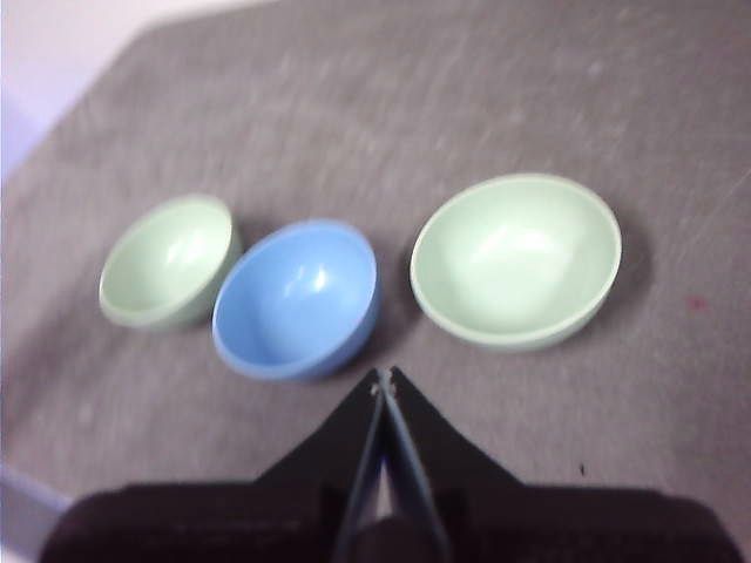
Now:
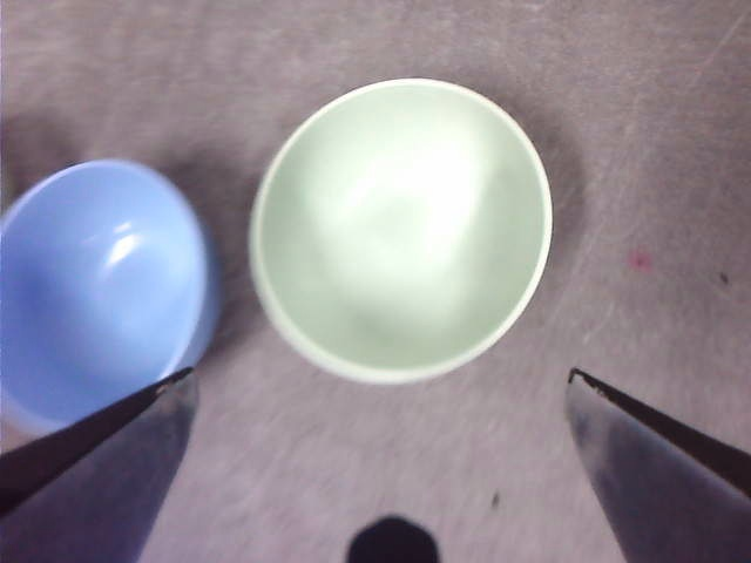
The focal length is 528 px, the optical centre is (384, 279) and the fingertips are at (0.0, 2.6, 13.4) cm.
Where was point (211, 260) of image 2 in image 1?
[378, 284]
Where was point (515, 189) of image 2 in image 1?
[597, 246]
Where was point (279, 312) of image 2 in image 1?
[427, 306]
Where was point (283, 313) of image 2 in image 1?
[427, 306]
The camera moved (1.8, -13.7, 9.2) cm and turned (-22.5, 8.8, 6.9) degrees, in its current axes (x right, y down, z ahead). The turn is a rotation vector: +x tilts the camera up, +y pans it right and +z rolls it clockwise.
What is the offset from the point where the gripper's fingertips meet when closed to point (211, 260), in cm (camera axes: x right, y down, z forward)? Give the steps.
Match in image 1: (378, 284)
Lens distortion: small
Corrected for the turn = (378, 284) rotated by (22.5, -8.8, -6.9) degrees = (279, 71)
Shift in y = 71 - 260 = -189 px
Pixels from centre = 71 - 279 = -208 px
Depth = (focal length * move down - pixels from centre * move ahead) / shift = (528 * (-13.7) - (-208) * 9.2) / (-189) = (-7233.6 - (-1913.6)) / (-189) = -5320 / (-189) = 28.1 cm
Right of the camera = (x - centre x) * depth / focal length = (211 - 384) * 28.1 / 528 = -9.2 cm
Down from the camera = (y - centre y) * depth / focal length = (260 - 279) * 28.1 / 528 = -1.0 cm
Offset = (right, down, depth) - fingertips = (-9.2, -1.0, 28.1) - (0.0, 2.6, 13.4) = (-9.2, -3.6, 14.7) cm
Between the fingers? no
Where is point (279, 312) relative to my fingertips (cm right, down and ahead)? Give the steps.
Match in image 1: (427, 306)
Lens distortion: small
Corrected for the turn = (427, 306) rotated by (22.5, -8.8, -6.9) degrees = (335, 91)
Shift in y = 91 - 312 = -221 px
Pixels from centre = 91 - 279 = -188 px
Depth = (focal length * move down - pixels from centre * move ahead) / shift = (528 * (-13.7) - (-188) * 9.2) / (-221) = (-7233.6 - (-1729.6)) / (-221) = -5504 / (-221) = 24.9 cm
Right of the camera = (x - centre x) * depth / focal length = (279 - 384) * 24.9 / 528 = -5.0 cm
Down from the camera = (y - centre y) * depth / focal length = (312 - 279) * 24.9 / 528 = 1.6 cm
Offset = (right, down, depth) - fingertips = (-5.0, 1.6, 24.9) - (0.0, 2.6, 13.4) = (-5.0, -1.0, 11.5) cm
Between the fingers? no
